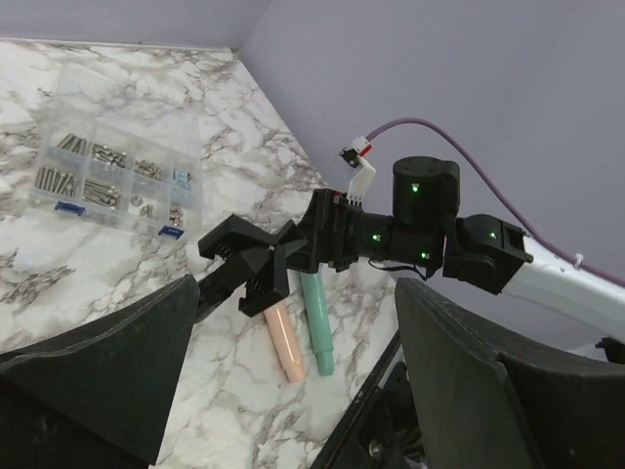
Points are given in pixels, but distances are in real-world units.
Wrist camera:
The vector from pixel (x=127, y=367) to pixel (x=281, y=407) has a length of 481mm.
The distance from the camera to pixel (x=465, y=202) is 771mm.
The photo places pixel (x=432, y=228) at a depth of 424mm.
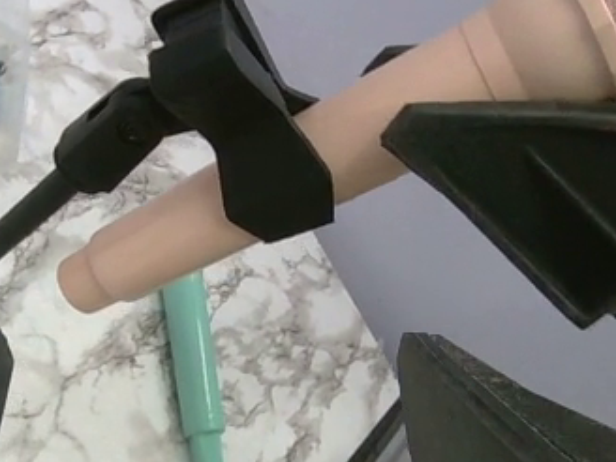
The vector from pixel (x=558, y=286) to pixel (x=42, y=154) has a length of 463mm.
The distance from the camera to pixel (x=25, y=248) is 516mm.
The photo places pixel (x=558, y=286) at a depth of 216mm.
